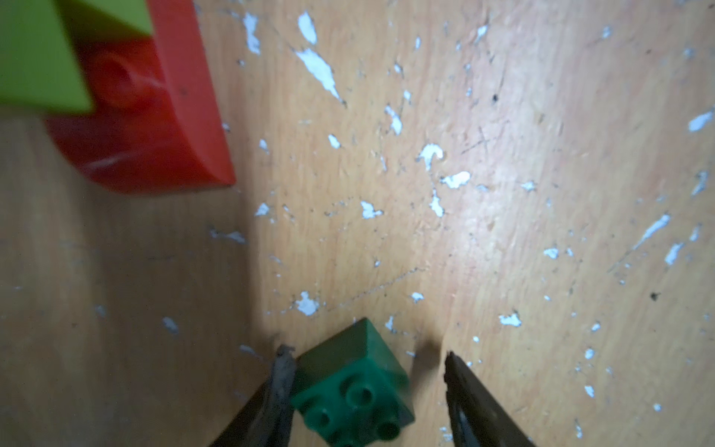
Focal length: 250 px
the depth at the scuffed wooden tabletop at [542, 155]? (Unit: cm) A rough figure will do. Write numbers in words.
Eight centimetres.

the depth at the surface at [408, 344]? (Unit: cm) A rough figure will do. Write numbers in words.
Ten centimetres.

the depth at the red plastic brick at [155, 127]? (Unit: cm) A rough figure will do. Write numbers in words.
Six centimetres.

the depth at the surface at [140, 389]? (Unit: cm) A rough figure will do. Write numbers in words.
Ten centimetres.

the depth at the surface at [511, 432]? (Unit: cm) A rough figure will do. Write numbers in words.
Six centimetres.

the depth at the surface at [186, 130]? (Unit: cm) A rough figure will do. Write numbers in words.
Six centimetres.

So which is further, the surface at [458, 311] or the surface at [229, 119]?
The surface at [458, 311].

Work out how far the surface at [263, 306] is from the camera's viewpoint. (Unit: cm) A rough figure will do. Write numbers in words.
Nine centimetres.

